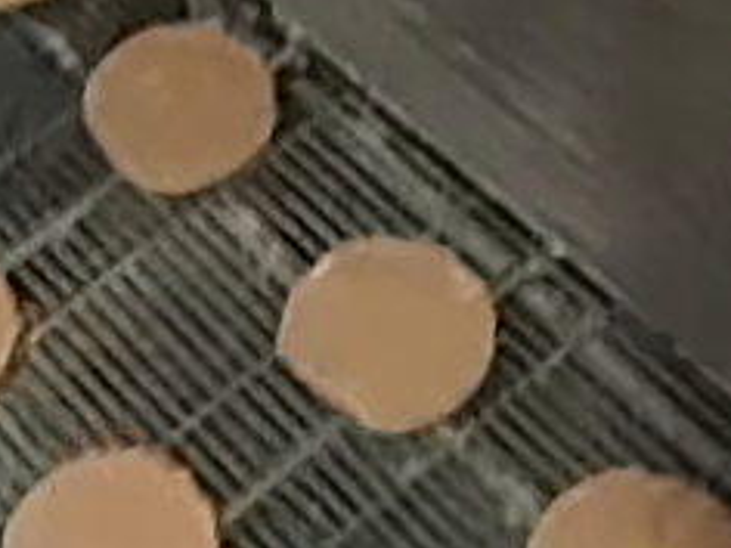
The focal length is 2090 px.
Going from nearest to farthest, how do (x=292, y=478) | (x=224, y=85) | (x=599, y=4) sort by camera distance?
(x=599, y=4) → (x=292, y=478) → (x=224, y=85)

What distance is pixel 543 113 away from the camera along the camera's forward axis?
1.993ft

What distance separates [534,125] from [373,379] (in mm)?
110

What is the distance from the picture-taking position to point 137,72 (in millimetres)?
762

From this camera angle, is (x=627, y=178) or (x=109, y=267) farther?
(x=109, y=267)

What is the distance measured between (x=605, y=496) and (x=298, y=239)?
0.490 feet

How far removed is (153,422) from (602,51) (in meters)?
0.217

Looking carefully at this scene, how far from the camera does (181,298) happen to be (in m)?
0.721

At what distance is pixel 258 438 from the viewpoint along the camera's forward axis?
686mm

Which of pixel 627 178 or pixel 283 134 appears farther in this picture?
pixel 283 134

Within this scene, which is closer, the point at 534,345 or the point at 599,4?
the point at 599,4

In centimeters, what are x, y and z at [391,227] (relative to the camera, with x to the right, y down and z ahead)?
(0.9, -1.6, 73.7)

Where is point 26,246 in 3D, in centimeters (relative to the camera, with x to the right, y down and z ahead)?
(-12.0, -1.0, 73.5)

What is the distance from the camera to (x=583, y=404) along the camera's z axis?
26.92 inches

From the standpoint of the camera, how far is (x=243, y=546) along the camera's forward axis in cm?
66.6

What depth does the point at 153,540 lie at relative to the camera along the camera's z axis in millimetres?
662

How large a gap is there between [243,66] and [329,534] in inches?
7.36

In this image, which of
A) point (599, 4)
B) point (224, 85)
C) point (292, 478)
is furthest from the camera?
point (224, 85)

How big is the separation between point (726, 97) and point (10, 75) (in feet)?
1.086

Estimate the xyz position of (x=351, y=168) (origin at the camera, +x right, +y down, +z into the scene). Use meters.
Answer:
(-0.005, -0.037, 0.742)

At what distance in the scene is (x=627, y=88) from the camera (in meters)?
0.568

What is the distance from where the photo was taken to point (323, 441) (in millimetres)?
679

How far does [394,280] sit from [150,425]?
9.5 centimetres
